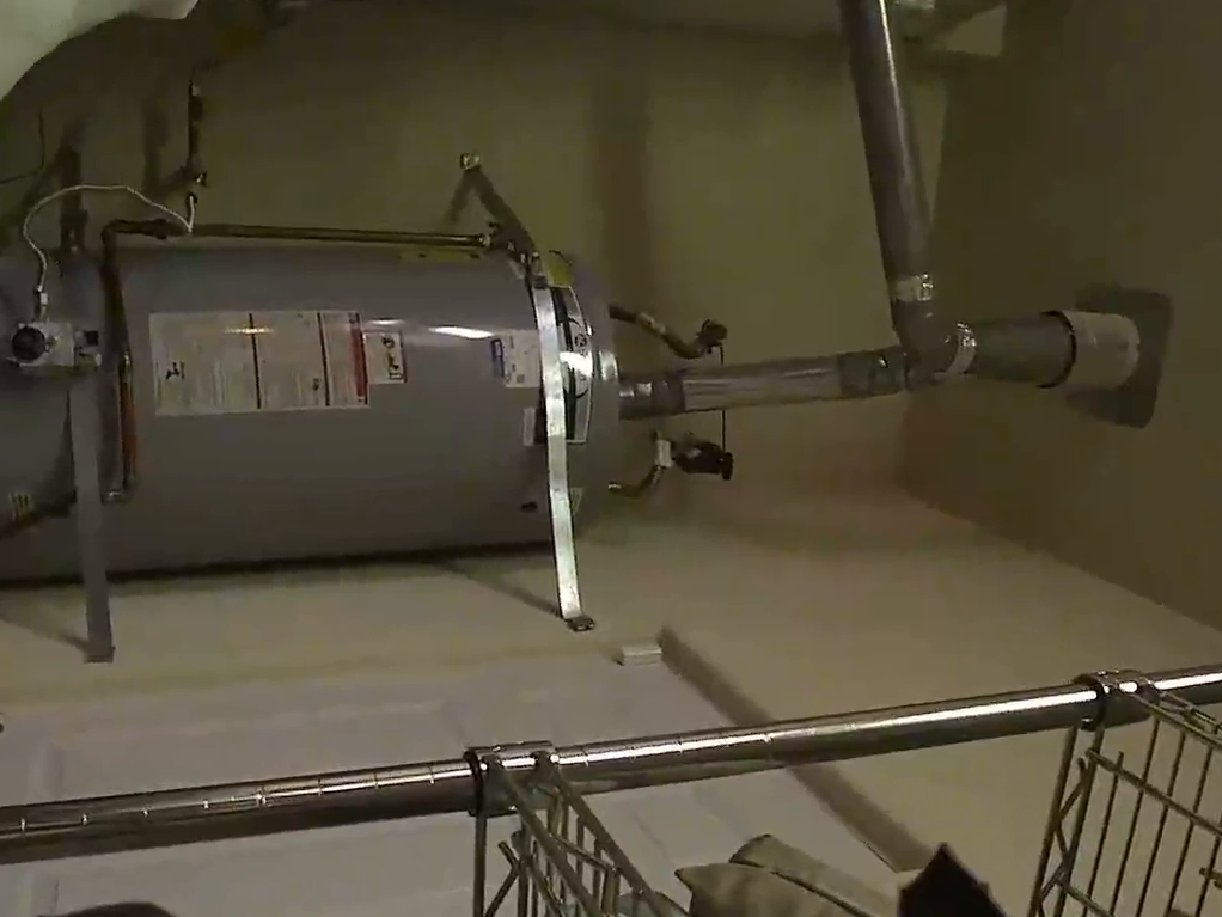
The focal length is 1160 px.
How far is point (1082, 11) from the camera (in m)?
2.440
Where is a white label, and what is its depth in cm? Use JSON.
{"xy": [300, 358], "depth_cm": 206.4}
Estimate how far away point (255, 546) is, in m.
2.221
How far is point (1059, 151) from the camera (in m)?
2.557
